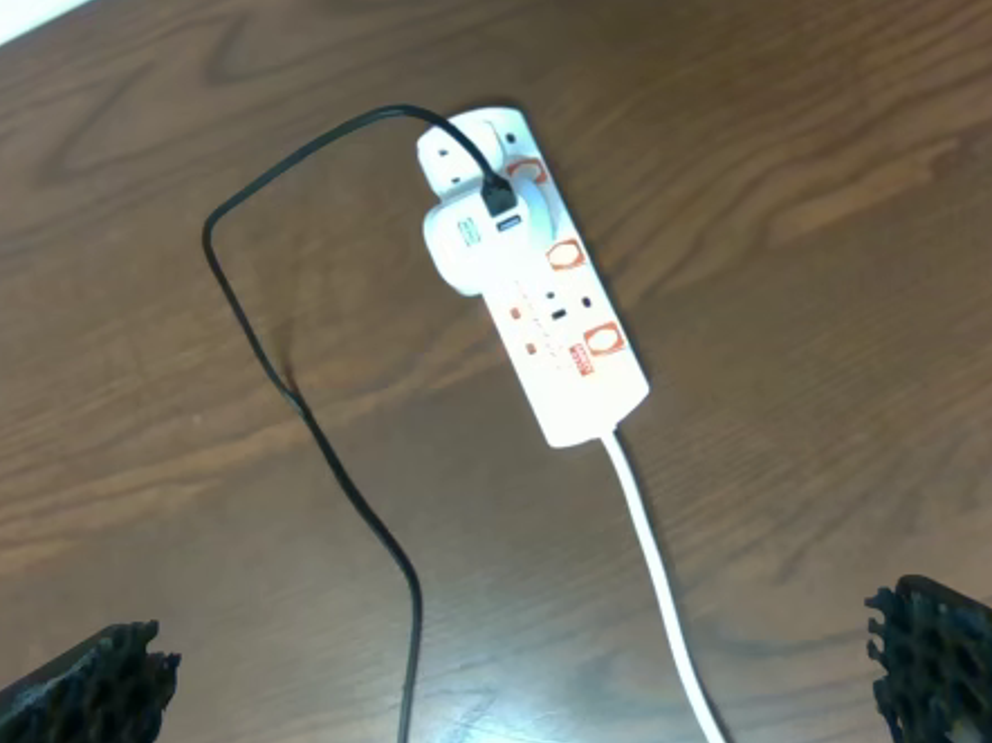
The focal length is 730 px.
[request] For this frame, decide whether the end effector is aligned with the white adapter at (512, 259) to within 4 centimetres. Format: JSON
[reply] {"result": true}
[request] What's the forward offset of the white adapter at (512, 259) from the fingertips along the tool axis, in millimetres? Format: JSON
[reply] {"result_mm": 317}
